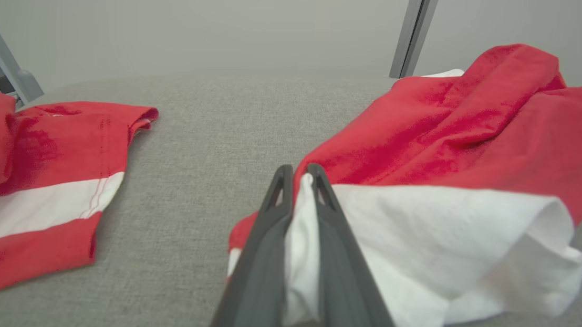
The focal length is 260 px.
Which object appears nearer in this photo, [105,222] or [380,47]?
[105,222]

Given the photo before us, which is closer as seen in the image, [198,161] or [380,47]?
[198,161]

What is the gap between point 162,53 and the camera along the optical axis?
0.632 m

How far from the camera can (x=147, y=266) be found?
15.6cm

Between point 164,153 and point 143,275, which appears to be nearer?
point 143,275

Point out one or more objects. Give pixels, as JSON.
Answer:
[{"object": "white cloth", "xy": [300, 247]}]

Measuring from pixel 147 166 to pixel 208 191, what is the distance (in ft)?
0.207

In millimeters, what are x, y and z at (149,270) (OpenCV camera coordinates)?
(-81, 62, 154)

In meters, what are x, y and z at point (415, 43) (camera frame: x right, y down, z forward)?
(0.304, -0.292, 0.595)

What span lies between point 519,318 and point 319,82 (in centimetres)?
30.6

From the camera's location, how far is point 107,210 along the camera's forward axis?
0.184 m

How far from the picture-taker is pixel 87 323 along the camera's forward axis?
0.135 metres

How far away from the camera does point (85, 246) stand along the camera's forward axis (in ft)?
0.504

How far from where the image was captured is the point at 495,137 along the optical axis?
169 millimetres

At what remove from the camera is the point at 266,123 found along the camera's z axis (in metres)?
0.260

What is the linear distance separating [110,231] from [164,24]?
575 millimetres

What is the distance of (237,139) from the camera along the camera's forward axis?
0.239 metres

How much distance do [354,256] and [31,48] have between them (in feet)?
3.041
